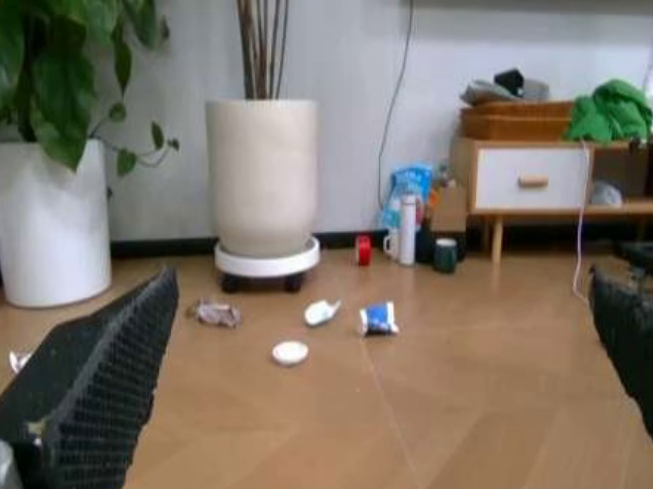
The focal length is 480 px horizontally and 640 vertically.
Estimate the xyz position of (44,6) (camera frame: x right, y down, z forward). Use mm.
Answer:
(-781, -496, 1341)

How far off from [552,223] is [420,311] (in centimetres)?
117.1

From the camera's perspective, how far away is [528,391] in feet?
3.570

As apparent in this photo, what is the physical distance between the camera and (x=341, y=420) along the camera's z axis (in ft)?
3.253

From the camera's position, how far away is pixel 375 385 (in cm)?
111.9

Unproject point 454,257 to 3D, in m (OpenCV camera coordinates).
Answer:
(0.500, 0.037, 1.823)

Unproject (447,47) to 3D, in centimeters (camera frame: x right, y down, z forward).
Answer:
(53.6, -64.6, 210.0)

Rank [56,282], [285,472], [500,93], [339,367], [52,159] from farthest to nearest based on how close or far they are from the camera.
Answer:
[500,93], [56,282], [52,159], [339,367], [285,472]

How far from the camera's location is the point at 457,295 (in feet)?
5.336

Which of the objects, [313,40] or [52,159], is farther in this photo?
[313,40]

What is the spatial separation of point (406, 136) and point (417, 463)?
1438 millimetres

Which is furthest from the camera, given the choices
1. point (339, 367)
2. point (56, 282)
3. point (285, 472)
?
point (56, 282)

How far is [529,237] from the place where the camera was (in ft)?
7.518

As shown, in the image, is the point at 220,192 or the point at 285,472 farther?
the point at 220,192

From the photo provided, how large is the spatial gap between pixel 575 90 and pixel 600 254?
584 mm

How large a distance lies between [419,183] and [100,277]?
1.283 meters

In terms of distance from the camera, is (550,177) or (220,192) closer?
(220,192)

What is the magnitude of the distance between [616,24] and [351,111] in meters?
1.261

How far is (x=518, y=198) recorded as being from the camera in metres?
1.896

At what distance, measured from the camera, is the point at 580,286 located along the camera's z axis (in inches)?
66.72

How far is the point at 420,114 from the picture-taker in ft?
6.968

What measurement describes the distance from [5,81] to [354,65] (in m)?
1.276

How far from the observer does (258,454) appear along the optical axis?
0.897m
